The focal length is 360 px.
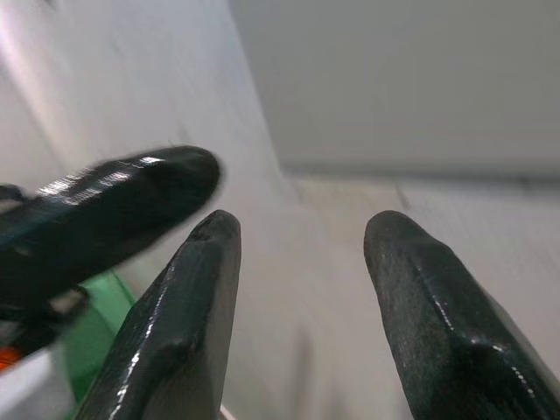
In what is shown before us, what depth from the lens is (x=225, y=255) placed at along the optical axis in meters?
0.073

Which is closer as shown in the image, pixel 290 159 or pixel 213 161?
pixel 213 161

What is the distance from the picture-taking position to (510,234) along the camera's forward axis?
0.409 feet

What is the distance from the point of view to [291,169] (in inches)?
8.18

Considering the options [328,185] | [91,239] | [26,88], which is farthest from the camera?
[26,88]

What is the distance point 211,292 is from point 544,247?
0.375ft

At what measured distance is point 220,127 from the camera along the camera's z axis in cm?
25.5

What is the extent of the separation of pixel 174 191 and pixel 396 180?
0.309ft

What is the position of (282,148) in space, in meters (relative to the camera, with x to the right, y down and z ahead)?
(0.001, -0.034, 0.205)

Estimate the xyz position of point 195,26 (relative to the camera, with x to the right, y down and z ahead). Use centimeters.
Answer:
(-5.3, -11.2, 22.0)

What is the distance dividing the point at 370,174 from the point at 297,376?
284 mm

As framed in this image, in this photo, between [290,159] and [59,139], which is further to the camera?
[59,139]

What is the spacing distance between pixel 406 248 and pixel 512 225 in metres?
0.073

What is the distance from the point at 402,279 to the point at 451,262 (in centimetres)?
1.0

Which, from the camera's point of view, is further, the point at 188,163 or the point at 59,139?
the point at 59,139

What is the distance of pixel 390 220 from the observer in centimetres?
9.3

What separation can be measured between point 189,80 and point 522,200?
0.738ft

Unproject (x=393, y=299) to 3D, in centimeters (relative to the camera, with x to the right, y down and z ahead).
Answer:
(2.4, 2.0, 7.7)

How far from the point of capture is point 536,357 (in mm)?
55

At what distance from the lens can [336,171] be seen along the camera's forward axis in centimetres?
17.8

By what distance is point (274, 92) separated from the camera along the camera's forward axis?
0.185 metres

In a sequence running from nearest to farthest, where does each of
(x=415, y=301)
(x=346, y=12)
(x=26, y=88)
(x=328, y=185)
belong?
1. (x=415, y=301)
2. (x=346, y=12)
3. (x=328, y=185)
4. (x=26, y=88)

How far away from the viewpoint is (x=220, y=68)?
21.8 cm
